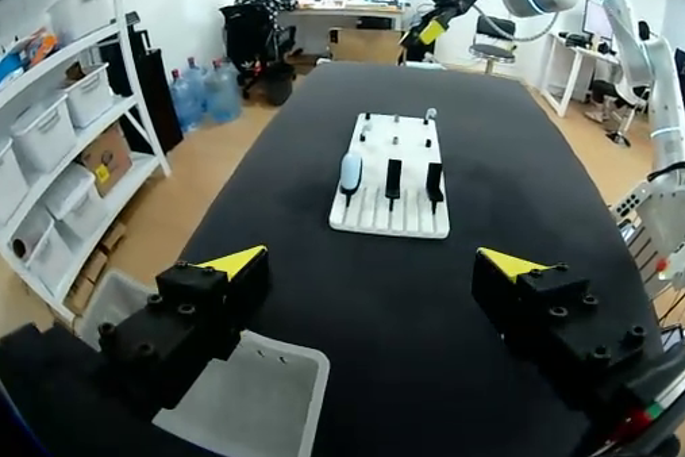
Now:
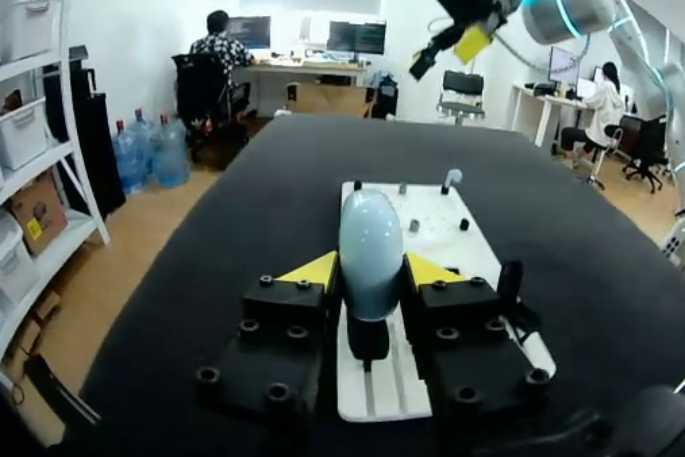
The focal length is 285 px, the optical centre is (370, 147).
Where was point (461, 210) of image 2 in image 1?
[432, 134]
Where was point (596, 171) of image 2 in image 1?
[625, 127]
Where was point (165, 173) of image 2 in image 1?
[219, 111]
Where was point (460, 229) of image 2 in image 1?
[425, 145]
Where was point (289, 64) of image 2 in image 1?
[332, 7]
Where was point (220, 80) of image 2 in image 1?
[267, 26]
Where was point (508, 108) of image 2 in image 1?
[543, 54]
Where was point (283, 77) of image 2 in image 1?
[325, 21]
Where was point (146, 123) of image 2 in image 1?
[199, 69]
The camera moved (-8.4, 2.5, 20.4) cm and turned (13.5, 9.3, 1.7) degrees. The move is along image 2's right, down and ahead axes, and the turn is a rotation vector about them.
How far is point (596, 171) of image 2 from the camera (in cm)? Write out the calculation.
In image 1: (625, 127)
Lens distortion: too large to triangulate
Depth ≈ 231.9 cm
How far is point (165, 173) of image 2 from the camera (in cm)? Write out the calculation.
In image 1: (219, 111)
Lens distortion: too large to triangulate
Depth ≈ 152.7 cm
